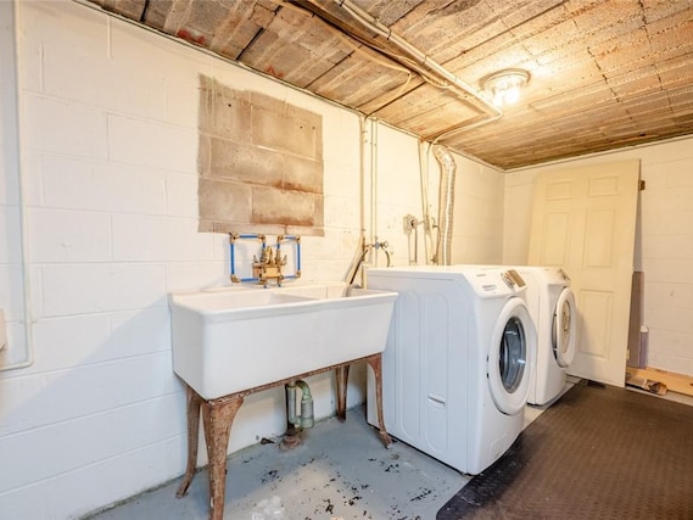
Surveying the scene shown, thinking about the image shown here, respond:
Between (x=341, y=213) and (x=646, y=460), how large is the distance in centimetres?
230

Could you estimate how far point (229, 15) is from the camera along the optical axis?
1.42 metres

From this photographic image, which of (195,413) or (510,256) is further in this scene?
(510,256)

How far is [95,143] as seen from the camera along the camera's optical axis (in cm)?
140

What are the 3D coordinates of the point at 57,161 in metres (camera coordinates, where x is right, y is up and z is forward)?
(-1.17, 0.40, 1.32)

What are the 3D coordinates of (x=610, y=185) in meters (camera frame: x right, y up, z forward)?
(2.48, 0.70, 3.02)

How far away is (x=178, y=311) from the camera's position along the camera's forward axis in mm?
1467

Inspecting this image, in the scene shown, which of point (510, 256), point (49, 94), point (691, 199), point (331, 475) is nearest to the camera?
point (49, 94)

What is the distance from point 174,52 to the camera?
1583 mm

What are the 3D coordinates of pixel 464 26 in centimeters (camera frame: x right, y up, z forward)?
(55, 108, 149)

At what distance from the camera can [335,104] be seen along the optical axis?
2.25 metres

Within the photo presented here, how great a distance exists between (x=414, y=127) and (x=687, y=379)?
10.3ft

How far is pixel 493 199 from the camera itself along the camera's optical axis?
3.77 meters

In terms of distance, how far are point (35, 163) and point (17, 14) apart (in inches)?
21.4

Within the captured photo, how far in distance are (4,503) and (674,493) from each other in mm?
2901

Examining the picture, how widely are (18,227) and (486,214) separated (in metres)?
3.77

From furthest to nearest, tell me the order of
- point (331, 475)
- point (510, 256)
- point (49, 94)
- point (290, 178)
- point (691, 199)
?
point (510, 256) > point (691, 199) > point (290, 178) > point (331, 475) > point (49, 94)

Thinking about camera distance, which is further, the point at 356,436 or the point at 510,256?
the point at 510,256

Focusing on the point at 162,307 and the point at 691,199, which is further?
the point at 691,199

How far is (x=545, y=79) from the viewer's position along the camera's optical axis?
1948 mm

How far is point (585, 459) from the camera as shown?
1.81m

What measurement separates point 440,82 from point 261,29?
1.04 m

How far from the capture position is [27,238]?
1256 millimetres
